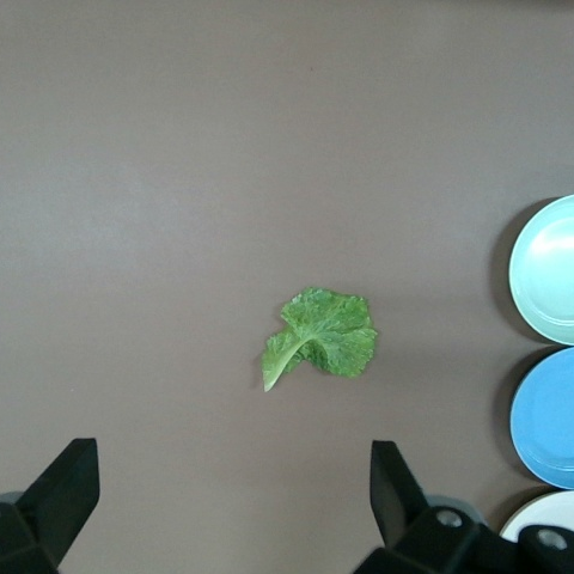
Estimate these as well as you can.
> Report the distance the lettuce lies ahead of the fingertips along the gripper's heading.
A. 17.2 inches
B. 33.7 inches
A.
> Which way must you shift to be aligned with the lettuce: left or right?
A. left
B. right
B.
